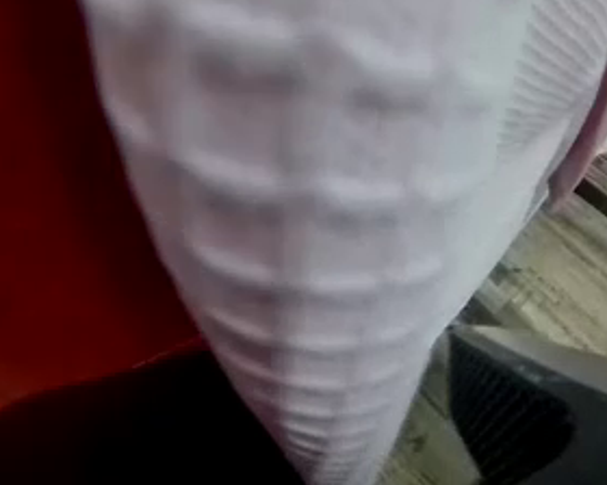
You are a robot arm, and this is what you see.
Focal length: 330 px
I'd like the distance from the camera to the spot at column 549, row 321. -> 775 mm
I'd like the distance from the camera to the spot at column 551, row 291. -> 844 mm
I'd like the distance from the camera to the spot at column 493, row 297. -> 812 mm
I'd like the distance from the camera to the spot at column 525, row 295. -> 826 mm
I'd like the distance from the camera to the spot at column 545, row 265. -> 911 mm
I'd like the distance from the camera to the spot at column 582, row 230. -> 1060 mm
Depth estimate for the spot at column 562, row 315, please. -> 792 mm
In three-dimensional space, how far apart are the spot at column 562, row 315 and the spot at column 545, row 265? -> 192 mm
